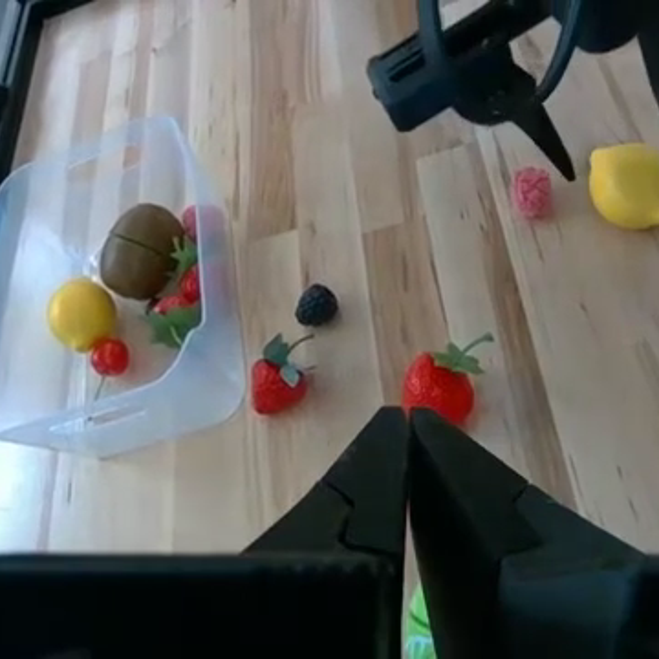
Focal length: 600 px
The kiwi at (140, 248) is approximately 1.9 inches in width.
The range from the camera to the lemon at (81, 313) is 15.0 inches.
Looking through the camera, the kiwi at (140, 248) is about 15.1 inches away.
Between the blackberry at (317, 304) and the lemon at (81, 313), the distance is 6.3 inches.
